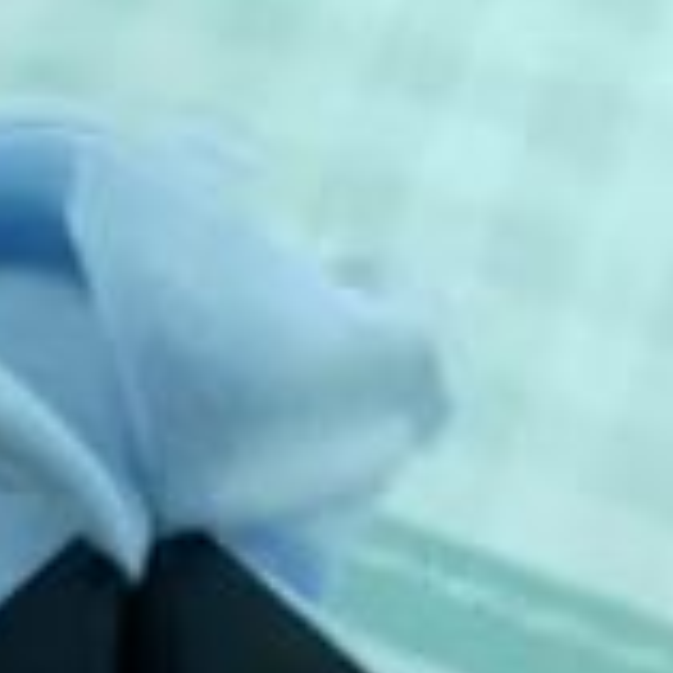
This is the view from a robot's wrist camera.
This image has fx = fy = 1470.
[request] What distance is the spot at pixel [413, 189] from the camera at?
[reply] It's 698 millimeters away.
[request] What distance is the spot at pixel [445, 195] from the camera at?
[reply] It's 698 millimeters away.
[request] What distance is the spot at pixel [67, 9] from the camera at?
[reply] It's 719 millimeters away.
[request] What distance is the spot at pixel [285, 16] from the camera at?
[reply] It's 727 millimeters away.
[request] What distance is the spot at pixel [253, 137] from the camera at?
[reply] It's 701 millimeters away.
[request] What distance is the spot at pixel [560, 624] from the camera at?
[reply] It's 630 millimeters away.
